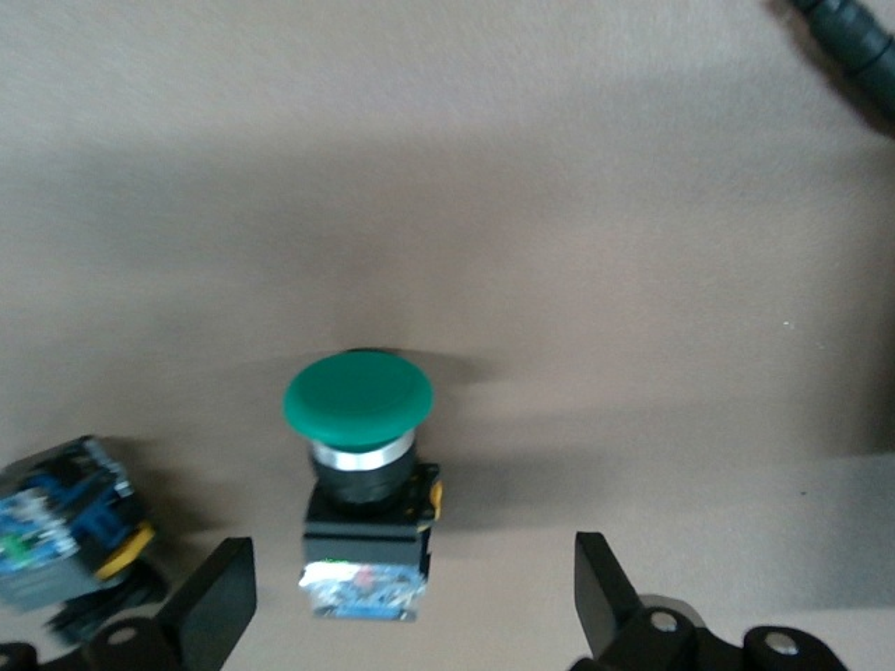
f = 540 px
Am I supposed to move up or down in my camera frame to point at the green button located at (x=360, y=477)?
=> Up.
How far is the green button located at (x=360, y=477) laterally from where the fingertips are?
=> Left by 0.5 inches.
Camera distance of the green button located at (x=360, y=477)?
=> 5.6 inches.
